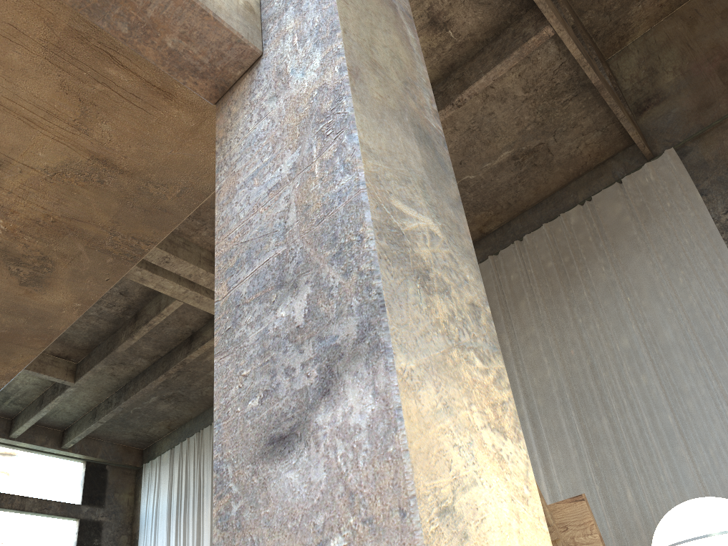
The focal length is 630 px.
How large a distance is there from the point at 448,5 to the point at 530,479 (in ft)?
28.5

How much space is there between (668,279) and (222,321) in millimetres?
9431

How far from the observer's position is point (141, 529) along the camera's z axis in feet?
57.5

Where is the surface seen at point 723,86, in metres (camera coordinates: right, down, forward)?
(5.96, -3.05, 10.95)

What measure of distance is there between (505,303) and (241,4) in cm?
986

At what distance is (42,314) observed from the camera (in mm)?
4694

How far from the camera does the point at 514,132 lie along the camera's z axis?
1117 centimetres

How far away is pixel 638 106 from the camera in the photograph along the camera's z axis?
11964 mm

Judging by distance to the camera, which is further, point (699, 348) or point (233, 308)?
point (699, 348)

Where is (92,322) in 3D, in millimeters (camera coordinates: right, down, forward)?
(-6036, 1102, 13970)

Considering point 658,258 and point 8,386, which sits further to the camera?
point 8,386

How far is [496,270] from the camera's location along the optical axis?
12413mm

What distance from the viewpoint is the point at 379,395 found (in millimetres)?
1479

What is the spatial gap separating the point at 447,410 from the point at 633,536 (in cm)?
865

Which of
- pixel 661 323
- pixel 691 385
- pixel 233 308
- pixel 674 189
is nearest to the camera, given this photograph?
pixel 233 308

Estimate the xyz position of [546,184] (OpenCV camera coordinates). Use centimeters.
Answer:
(345, -165, 1224)

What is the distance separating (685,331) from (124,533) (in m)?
16.2

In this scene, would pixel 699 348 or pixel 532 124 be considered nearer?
pixel 699 348

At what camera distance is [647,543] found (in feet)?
27.7

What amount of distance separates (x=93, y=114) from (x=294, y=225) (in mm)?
1966

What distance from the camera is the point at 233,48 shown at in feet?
8.72

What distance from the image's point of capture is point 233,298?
6.95 ft

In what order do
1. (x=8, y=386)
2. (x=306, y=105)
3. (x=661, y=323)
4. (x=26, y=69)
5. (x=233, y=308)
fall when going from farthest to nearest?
(x=8, y=386)
(x=661, y=323)
(x=26, y=69)
(x=306, y=105)
(x=233, y=308)
